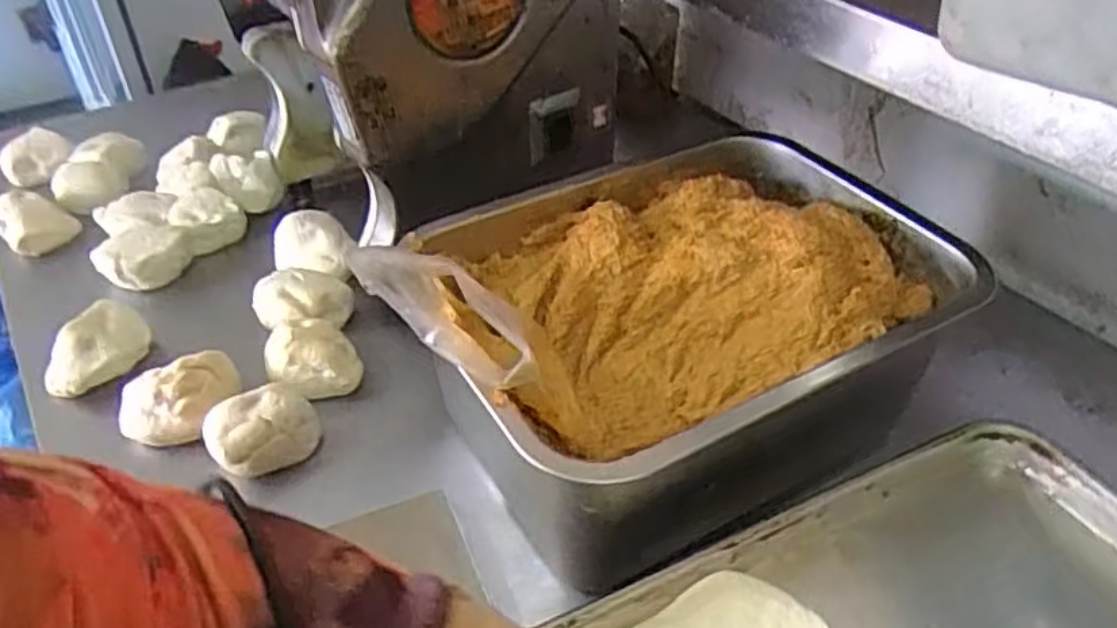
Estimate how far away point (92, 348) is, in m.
0.650
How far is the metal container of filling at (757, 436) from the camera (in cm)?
59.8
